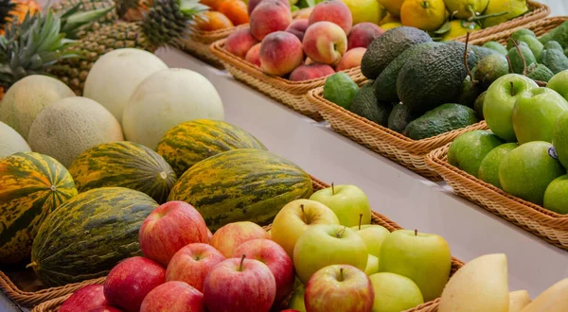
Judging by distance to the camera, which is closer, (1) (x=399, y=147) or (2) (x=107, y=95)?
(1) (x=399, y=147)

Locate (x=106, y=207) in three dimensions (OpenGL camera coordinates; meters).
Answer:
(-0.42, -0.12, -1.66)

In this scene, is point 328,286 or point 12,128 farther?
point 12,128

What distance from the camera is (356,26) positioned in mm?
2879

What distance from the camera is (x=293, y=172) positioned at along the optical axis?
1815 millimetres

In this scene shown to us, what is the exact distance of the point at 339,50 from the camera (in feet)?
9.02

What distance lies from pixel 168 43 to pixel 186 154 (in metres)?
1.38

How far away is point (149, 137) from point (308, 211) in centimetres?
100

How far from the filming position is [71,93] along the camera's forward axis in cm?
257

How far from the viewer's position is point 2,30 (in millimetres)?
3320

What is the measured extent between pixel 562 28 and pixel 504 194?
1020 mm

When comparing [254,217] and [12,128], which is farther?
[12,128]

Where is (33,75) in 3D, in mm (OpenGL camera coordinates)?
(-944, 305, -2619)

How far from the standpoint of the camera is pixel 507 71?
214 centimetres

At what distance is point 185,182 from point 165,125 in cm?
51

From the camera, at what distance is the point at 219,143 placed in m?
2.01

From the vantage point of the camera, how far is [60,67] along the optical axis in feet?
9.62

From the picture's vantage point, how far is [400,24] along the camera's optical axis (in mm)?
2969

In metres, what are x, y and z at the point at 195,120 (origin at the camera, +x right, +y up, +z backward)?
(-0.27, 0.11, -2.10)

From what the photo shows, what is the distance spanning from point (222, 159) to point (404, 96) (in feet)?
2.23

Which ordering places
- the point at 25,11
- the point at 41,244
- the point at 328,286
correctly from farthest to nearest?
the point at 25,11
the point at 41,244
the point at 328,286

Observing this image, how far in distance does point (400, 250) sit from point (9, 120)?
167 cm

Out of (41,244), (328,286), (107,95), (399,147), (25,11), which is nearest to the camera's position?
(328,286)
